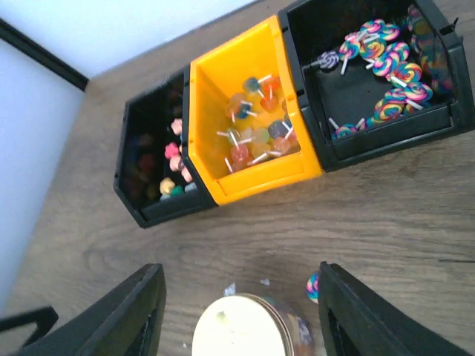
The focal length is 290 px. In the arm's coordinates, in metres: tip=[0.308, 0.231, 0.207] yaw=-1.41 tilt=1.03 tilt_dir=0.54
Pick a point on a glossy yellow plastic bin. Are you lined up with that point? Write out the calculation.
Glossy yellow plastic bin: at (254, 53)
Going straight down, the gripper lands at: (362, 311)
Offset right in the image ~ -0.059 m
Offset up in the image ~ 0.284 m
Image right, in the arm's axes = (cos(yaw), sin(yaw)) = (cos(-1.41), sin(-1.41)) = (0.160, -0.987)
Image up, in the arm's axes = (-sin(yaw), cos(yaw)) = (0.987, 0.160)
Move = offset right * image right + offset up * image up = -0.059 * (0.160, -0.987) + 0.284 * (0.987, 0.160) = (0.271, 0.104) m
Goal = tip + move = (0.308, 0.231) + (0.271, 0.104) = (0.579, 0.335) m
Distance to move = sqrt(0.271**2 + 0.104**2) = 0.290 m
Lined up (within 0.02 m)? 0.290 >= 0.02, so no
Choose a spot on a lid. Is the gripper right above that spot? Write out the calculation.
Lid: at (236, 326)
Going straight down, the gripper lands at: (362, 311)
Offset right in the image ~ -0.080 m
Offset up in the image ~ -0.011 m
Image right, in the arm's axes = (cos(yaw), sin(yaw)) = (cos(-1.41), sin(-1.41)) = (0.160, -0.987)
Image up, in the arm's axes = (-sin(yaw), cos(yaw)) = (0.987, 0.160)
Move = offset right * image right + offset up * image up = -0.080 * (0.160, -0.987) + (-0.011) * (0.987, 0.160) = (-0.024, 0.077) m
Goal = tip + move = (0.308, 0.231) + (-0.024, 0.077) = (0.284, 0.308) m
Distance to move = sqrt((-0.024)**2 + 0.077**2) = 0.081 m
Lined up (within 0.02 m)? 0.081 >= 0.02, so no
